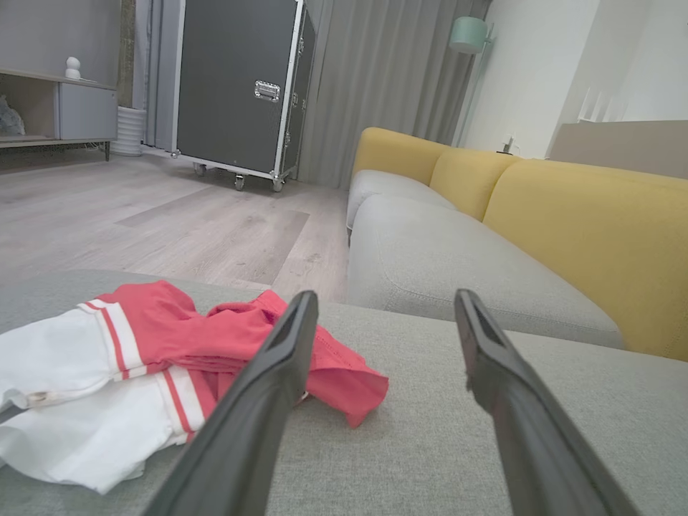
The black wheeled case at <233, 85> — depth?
roughly 2.37m
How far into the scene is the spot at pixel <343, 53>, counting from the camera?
roughly 3.30m
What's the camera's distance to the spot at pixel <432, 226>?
roughly 1.08m
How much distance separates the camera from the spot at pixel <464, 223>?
roughly 1.35m
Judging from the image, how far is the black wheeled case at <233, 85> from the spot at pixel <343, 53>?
roughly 1.39m
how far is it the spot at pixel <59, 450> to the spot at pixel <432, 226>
roughly 1.01m
